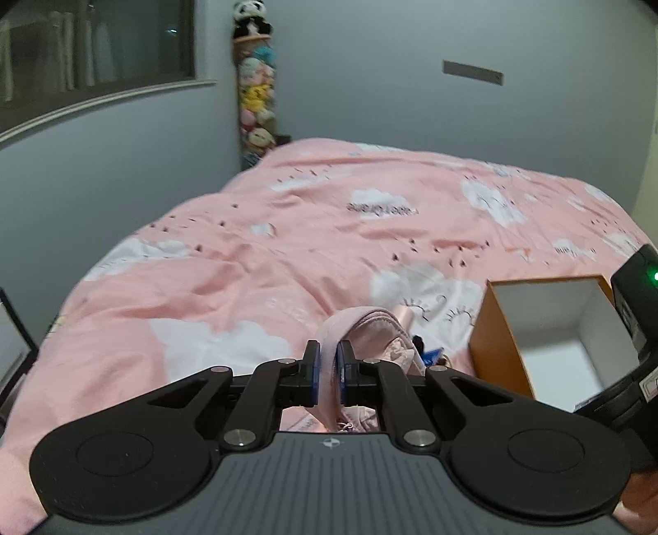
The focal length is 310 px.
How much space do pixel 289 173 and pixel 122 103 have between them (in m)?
0.994

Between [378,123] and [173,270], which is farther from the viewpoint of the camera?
[378,123]

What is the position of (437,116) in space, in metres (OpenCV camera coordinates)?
(0.760, -1.112, 1.876)

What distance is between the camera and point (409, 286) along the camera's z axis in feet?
1.634

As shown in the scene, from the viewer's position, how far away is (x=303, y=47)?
1.790 m

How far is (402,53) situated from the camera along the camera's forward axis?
5.527ft

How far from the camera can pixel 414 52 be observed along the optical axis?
1.662 metres

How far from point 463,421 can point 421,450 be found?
0.053 feet

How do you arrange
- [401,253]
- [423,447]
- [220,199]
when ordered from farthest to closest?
1. [220,199]
2. [401,253]
3. [423,447]

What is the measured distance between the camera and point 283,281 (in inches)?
15.98

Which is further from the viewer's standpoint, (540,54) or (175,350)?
(540,54)

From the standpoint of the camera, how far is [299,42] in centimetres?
177.0

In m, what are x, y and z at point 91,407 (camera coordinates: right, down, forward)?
(-0.184, 0.103, 0.166)

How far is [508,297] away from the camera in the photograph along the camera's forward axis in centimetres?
36.7

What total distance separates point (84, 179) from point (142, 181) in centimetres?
37.6

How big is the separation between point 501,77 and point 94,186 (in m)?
2.528

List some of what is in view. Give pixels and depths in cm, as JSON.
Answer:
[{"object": "pink zip pouch", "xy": [370, 329], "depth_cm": 18.3}, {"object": "bedspread", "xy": [288, 231], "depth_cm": 59.5}]

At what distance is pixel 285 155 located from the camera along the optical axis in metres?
1.160
